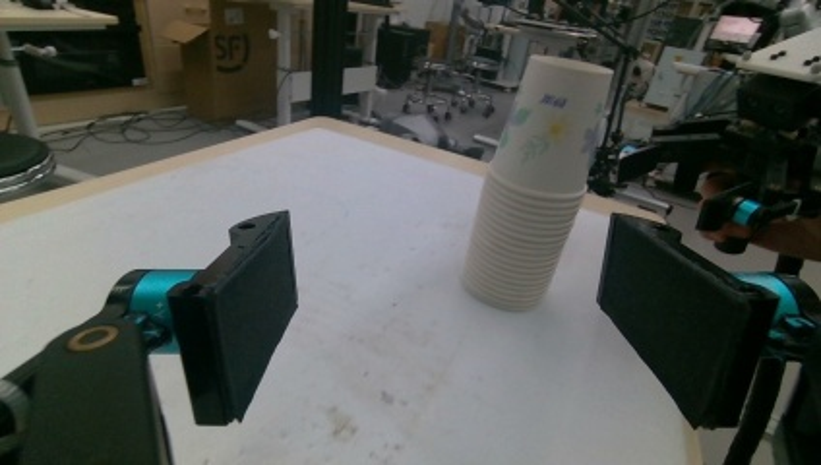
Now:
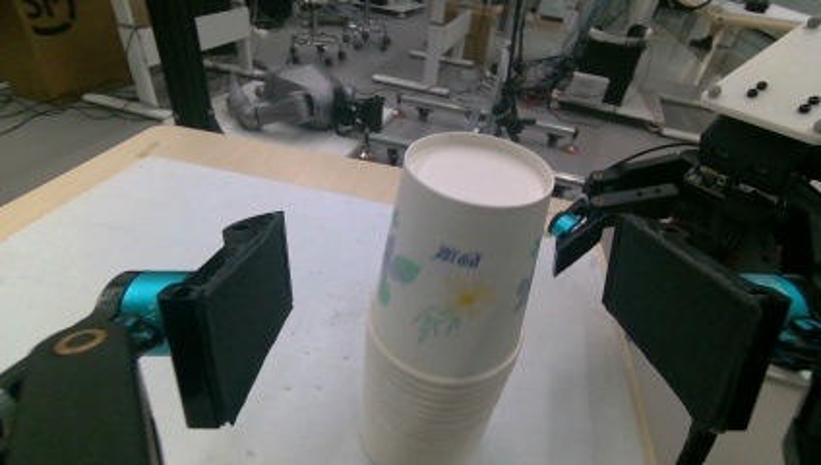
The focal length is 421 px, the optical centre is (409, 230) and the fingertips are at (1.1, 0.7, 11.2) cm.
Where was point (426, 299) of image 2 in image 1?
[531, 132]
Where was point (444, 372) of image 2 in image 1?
[534, 187]
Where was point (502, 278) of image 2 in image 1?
[577, 119]
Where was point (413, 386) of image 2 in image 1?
[512, 199]
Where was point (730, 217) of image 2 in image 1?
[757, 152]
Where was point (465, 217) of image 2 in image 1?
[559, 77]
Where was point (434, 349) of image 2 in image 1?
[531, 168]
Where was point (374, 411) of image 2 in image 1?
[478, 236]
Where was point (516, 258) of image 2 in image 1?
[587, 109]
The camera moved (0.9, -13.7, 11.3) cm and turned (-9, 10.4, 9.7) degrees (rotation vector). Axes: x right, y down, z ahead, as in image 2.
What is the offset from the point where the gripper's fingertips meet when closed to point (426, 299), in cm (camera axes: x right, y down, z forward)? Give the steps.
Match in image 1: (531, 132)
Lens distortion: small
Corrected for the turn = (531, 132) rotated by (9, -10.4, -9.7) degrees = (432, 50)
Disparity in y = 50 − 299 = -249 px
Pixels from centre = 50 − 230 = -180 px
Depth = (focal length × move down − pixels from centre × move ahead) / disparity = (421 × (-13.7) − (-180) × 11.3) / (-249) = (-5767.7 − (-2034)) / (-249) = -3733.7 / (-249) = 15.0 cm
Right of the camera = (x − centre x) × depth / focal length = (426 − 409) × 15.0 / 421 = 0.6 cm
Down from the camera = (y − centre y) × depth / focal length = (299 − 230) × 15.0 / 421 = 2.5 cm
From the fingertips = (right, down, depth) − fingertips = (0.6, 2.5, 15.0) − (1.1, 0.7, 11.2) = (-0.5, 1.8, 3.8) cm
Between the fingers? no
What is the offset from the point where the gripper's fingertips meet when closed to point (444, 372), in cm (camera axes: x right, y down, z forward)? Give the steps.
Match in image 1: (534, 187)
Lens distortion: small
Corrected for the turn = (534, 187) rotated by (9, -10.4, -9.7) degrees = (443, 107)
Disparity in y = 107 − 372 = -265 px
Pixels from centre = 107 − 230 = -123 px
Depth = (focal length × move down − pixels from centre × move ahead) / disparity = (421 × (-13.7) − (-123) × 11.3) / (-265) = (-5767.7 − (-1389.9)) / (-265) = -4377.8 / (-265) = 16.5 cm
Right of the camera = (x − centre x) × depth / focal length = (444 − 409) × 16.5 / 421 = 1.4 cm
Down from the camera = (y − centre y) × depth / focal length = (372 − 230) × 16.5 / 421 = 5.6 cm
From the fingertips = (right, down, depth) − fingertips = (1.4, 5.6, 16.5) − (1.1, 0.7, 11.2) = (0.3, 4.9, 5.3) cm
Between the fingers? no
